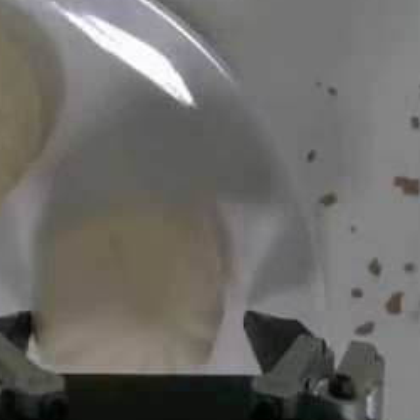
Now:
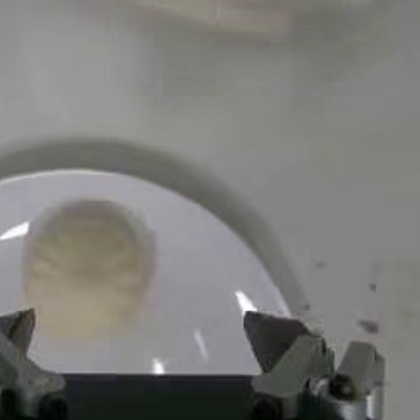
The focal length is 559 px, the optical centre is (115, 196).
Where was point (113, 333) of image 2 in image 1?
[4, 212]
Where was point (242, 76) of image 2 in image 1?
out of view
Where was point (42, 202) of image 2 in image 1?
out of view
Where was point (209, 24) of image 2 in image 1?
out of view
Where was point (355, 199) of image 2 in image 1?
out of view
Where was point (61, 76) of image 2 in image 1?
out of view
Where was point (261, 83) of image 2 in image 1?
out of view
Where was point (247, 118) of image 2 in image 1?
out of view
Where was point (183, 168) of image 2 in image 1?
out of view
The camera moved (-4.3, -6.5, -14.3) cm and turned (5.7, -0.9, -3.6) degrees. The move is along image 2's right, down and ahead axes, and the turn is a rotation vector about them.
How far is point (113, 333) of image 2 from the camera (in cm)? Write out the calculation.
Same point in image 1: (4, 212)
Lens distortion: small
Corrected for the turn = (4, 212) rotated by (-5.7, 0.9, 3.6) degrees = (10, 261)
Disparity in x = 10 - 113 = -103 px
Pixels from centre = 10 - 115 = -105 px
Depth = (focal length * move right - pixels from centre * move ahead) / disparity = (559 * (-4.3) - (-105) * (-14.3)) / (-103) = (-2403.7 - 1501.5) / (-103) = -3905.2 / (-103) = 37.9 cm
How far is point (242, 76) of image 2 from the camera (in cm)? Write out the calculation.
Same point in image 1: out of view, so can't triangulate
Estimated depth ≈ 40.1 cm
